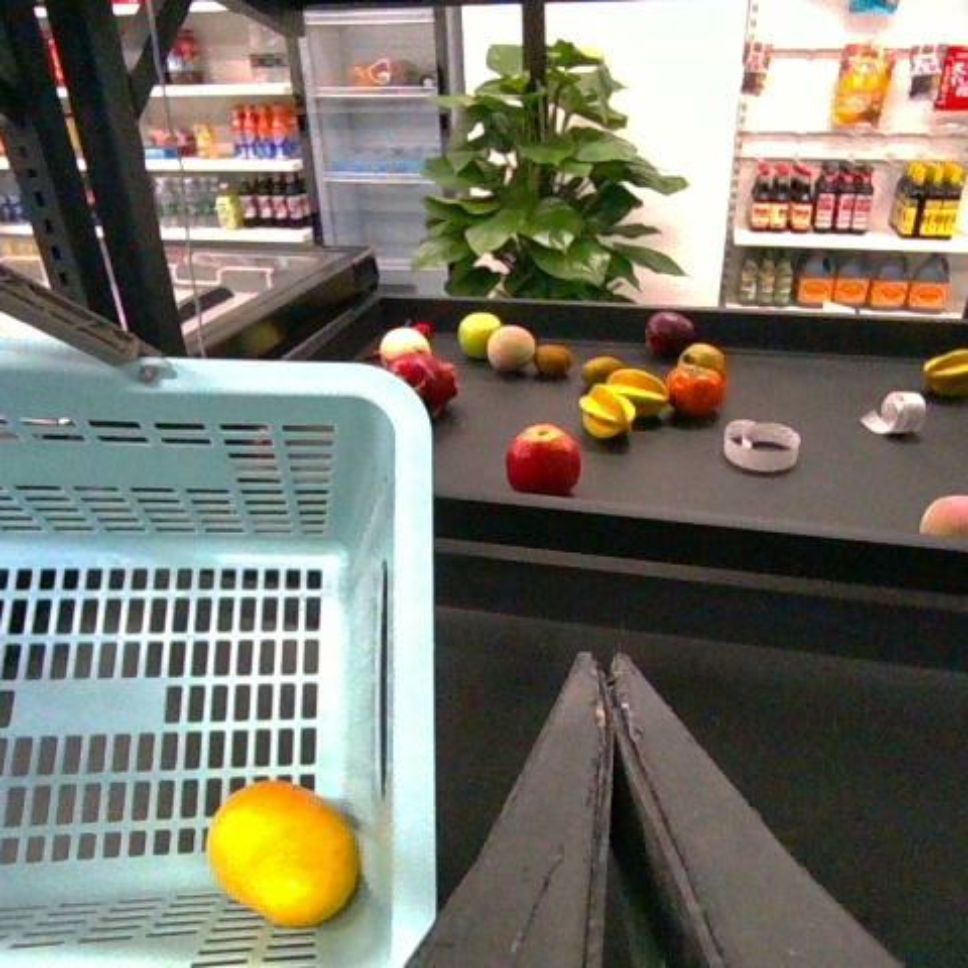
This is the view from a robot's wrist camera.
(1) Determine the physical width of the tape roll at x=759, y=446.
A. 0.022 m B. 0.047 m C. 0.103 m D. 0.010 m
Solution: C
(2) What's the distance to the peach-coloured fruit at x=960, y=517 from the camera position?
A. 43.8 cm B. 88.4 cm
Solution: B
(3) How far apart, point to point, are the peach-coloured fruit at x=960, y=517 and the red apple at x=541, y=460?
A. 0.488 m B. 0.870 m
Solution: A
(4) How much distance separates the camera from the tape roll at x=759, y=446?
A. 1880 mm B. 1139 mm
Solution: B
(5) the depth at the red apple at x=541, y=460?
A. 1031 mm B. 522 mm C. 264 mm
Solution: A
